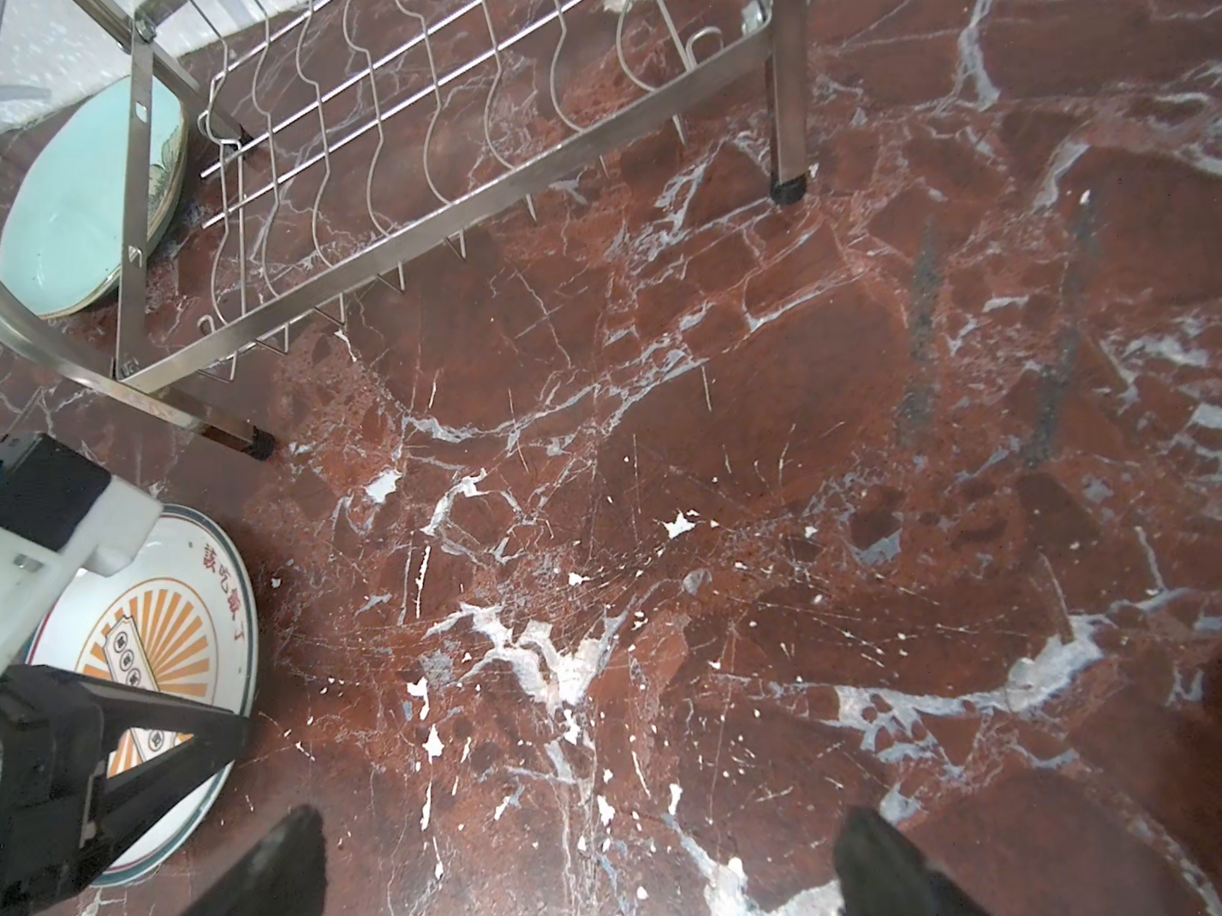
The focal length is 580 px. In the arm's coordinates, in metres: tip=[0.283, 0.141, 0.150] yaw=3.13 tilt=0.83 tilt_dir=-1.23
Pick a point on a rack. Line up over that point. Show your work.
Rack: pixel (421, 109)
Spot straight below the gripper: (700, 754)
Gap right in the picture ≈ -0.149 m
Gap up in the picture ≈ 0.355 m
Picture right, in the arm's axes = (cos(yaw), sin(yaw)) = (cos(3.13), sin(3.13)) = (-1.000, 0.012)
Picture up, in the arm's axes = (-sin(yaw), cos(yaw)) = (-0.012, -1.000)
Move = gap right · picture right + gap up · picture up = -0.149 · (-1.000, 0.012) + 0.355 · (-0.012, -1.000) = (0.145, -0.357) m
Goal = tip + move = (0.283, 0.141) + (0.145, -0.357) = (0.428, -0.216) m
Length of the move = √(0.145² + (-0.357)²) = 0.385 m
Lined up before the move (within 0.02 m)? 0.385 ≥ 0.02, so no
